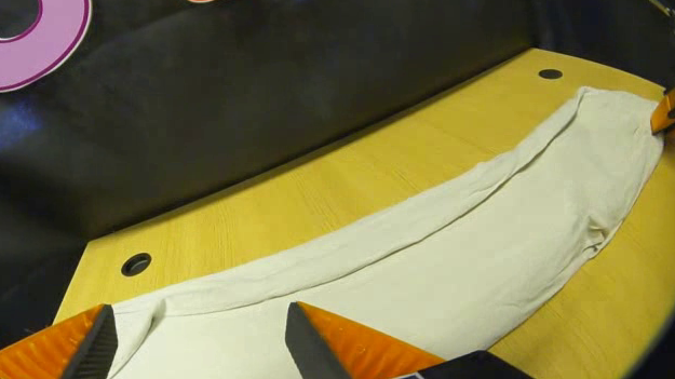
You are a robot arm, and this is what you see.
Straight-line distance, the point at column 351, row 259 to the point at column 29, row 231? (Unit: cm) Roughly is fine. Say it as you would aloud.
Fifty-three centimetres.
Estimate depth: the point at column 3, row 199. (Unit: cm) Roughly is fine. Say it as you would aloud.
Thirty-six centimetres.
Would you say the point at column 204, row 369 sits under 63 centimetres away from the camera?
Yes.
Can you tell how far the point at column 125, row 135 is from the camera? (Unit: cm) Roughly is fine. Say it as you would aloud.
Forty-one centimetres.
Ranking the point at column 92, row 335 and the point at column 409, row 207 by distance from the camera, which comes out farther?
The point at column 409, row 207.
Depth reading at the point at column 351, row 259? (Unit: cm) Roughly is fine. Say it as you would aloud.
Thirty-five centimetres.
